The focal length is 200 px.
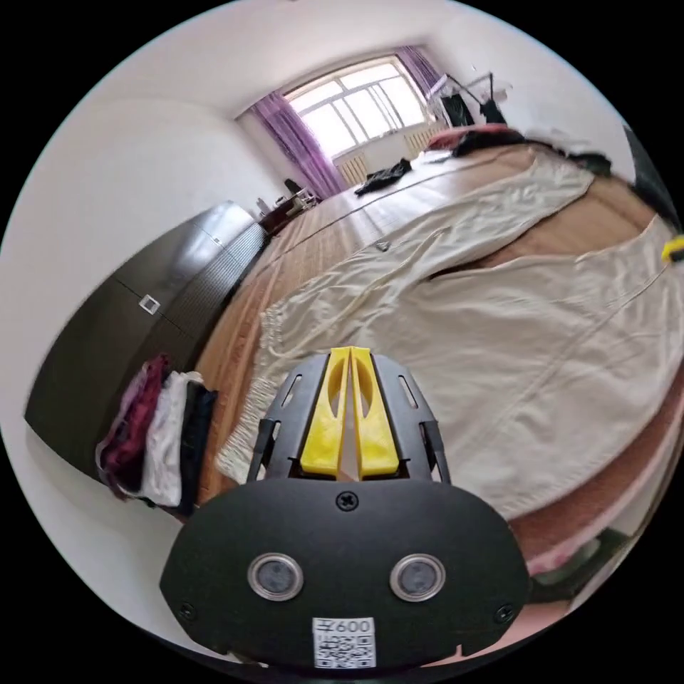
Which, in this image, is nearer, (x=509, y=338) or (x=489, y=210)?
(x=509, y=338)

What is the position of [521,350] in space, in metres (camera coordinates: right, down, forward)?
(0.250, 0.001, 0.221)

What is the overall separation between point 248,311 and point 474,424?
100.2 cm

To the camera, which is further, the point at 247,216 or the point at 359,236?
the point at 247,216

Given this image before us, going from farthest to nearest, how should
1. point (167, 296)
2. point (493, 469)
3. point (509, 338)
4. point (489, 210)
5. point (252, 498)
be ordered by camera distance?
1. point (167, 296)
2. point (489, 210)
3. point (509, 338)
4. point (493, 469)
5. point (252, 498)

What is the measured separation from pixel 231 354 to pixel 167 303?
34.55 inches

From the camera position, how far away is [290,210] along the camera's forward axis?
242.2cm

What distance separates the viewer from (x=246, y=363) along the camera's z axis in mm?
622

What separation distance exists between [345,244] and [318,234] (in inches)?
17.44

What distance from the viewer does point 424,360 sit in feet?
0.99

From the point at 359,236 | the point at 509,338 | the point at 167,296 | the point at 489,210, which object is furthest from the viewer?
the point at 167,296

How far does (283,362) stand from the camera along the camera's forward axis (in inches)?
18.92

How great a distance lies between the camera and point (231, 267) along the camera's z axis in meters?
1.67

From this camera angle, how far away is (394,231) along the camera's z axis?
0.63 m

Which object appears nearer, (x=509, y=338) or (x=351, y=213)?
(x=509, y=338)

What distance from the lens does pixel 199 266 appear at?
134.8 centimetres

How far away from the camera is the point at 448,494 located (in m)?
0.05

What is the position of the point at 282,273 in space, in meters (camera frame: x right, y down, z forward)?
(-0.332, -0.398, 0.980)

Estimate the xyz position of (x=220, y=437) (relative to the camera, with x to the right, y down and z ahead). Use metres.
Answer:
(-0.361, 0.251, 0.480)

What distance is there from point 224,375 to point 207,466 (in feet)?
1.13

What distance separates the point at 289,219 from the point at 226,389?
8.988ft

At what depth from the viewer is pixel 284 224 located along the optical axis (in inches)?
97.53

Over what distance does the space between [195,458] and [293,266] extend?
91.6 centimetres
